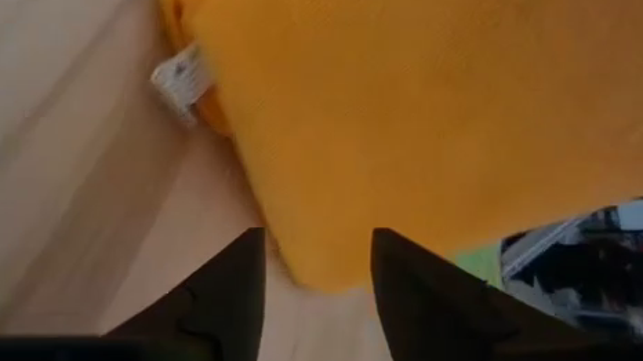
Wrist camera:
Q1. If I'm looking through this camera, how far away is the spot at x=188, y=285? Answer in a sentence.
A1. From the lens, the spot at x=188, y=285 is about 7 centimeters away.

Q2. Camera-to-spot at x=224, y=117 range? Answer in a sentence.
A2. The camera sees the spot at x=224, y=117 at a depth of 17 centimeters.

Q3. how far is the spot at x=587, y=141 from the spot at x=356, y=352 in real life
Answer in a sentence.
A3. Measured in 3D, the distance from the spot at x=356, y=352 to the spot at x=587, y=141 is 17 centimeters.

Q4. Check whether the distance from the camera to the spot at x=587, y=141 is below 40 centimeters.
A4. Yes.

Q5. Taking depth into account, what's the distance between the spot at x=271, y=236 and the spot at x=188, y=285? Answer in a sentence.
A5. Measured point to point, the spot at x=271, y=236 and the spot at x=188, y=285 are 13 centimeters apart.

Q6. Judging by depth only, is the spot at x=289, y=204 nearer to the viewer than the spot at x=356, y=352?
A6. Yes.

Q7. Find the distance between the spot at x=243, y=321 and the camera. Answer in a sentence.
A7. Judging by eye, the spot at x=243, y=321 is 8 centimeters from the camera.

